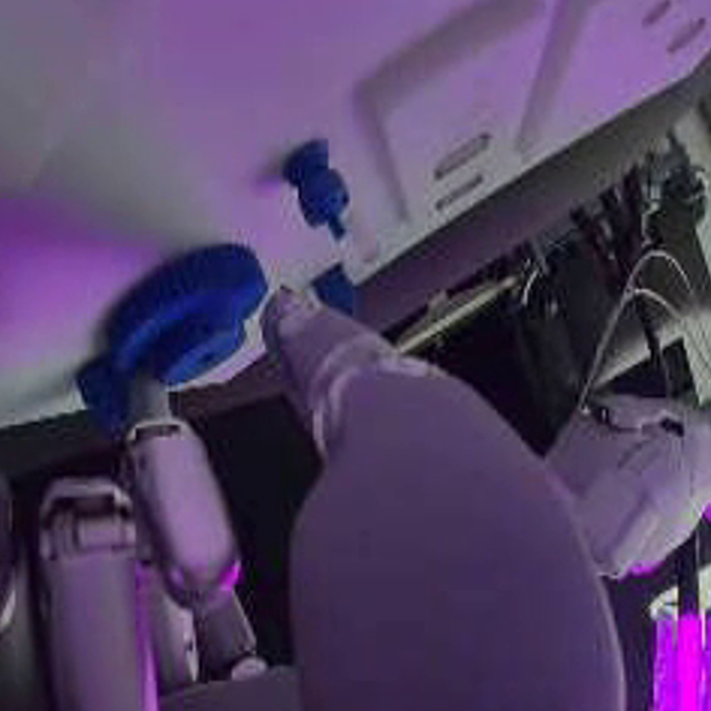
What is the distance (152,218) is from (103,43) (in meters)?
0.048

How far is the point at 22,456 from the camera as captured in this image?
0.577ft

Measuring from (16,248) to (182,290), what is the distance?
0.052 meters

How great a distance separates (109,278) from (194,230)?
1.04 inches

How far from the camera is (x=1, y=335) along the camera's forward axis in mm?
81

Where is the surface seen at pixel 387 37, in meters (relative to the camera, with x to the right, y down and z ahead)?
(0.009, -0.059, 0.086)

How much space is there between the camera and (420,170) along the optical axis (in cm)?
14.7

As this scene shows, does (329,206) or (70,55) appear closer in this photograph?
(70,55)

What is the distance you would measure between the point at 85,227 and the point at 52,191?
15 millimetres

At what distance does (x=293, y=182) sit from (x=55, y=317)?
0.246 ft

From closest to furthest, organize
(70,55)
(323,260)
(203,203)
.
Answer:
(70,55), (203,203), (323,260)

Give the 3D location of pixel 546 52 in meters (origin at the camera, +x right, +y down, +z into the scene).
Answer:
(0.066, -0.081, 0.119)

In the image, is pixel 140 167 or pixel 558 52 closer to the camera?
pixel 140 167

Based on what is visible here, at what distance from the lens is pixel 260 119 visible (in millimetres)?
87

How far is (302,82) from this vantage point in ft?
0.279

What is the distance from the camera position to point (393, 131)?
0.369ft

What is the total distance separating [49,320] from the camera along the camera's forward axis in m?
0.093

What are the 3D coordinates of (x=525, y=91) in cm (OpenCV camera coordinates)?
(6.5, -7.8, 13.8)

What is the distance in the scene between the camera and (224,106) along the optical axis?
77mm

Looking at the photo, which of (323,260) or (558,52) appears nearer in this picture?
(558,52)

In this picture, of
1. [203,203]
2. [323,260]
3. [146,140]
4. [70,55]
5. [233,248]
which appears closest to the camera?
[70,55]

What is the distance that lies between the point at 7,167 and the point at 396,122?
93 millimetres

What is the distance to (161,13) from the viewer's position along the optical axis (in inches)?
1.99
